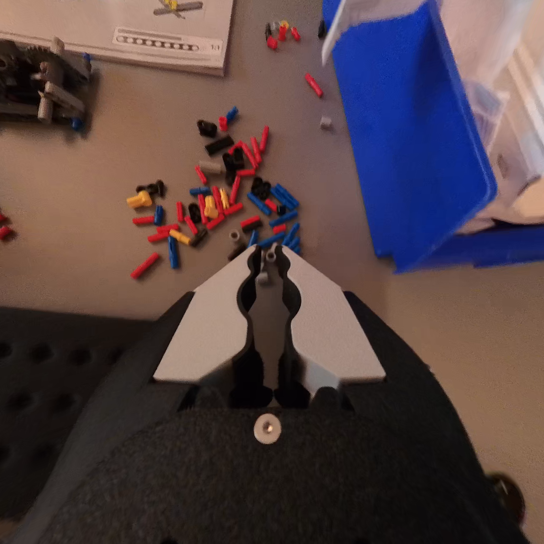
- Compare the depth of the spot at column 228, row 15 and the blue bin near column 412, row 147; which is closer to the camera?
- The blue bin near column 412, row 147
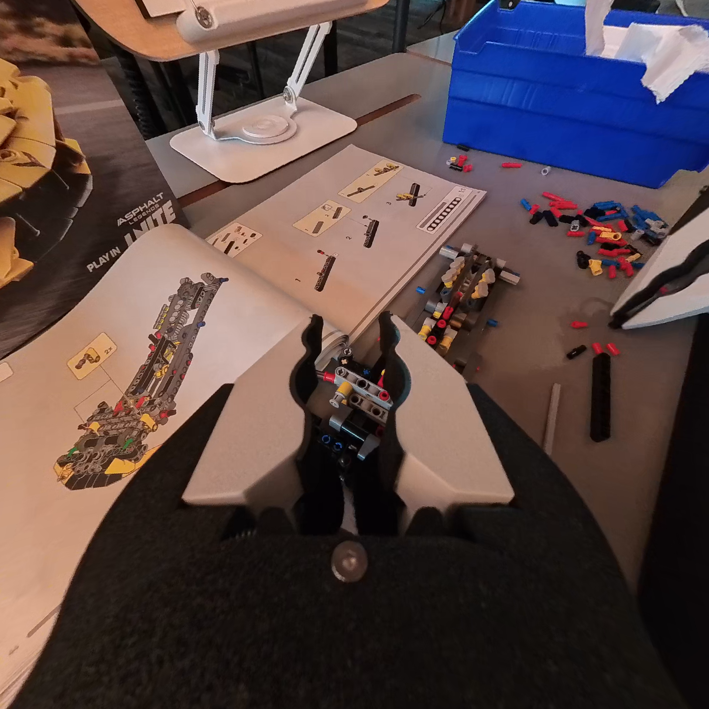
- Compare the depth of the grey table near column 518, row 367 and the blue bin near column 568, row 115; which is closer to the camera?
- The grey table
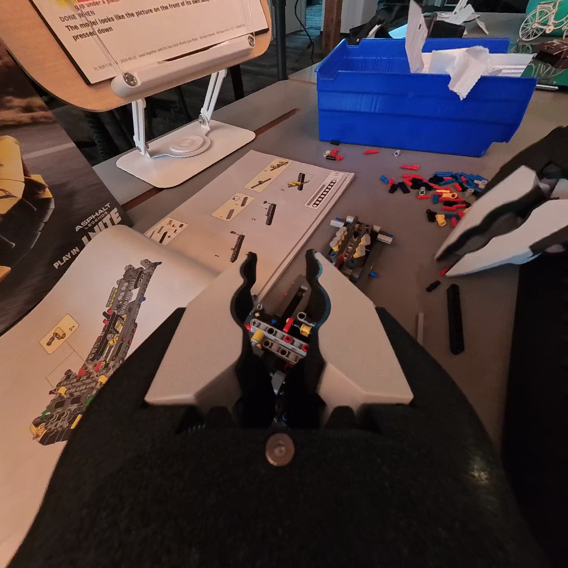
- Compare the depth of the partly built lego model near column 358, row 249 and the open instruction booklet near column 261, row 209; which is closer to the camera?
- The partly built lego model
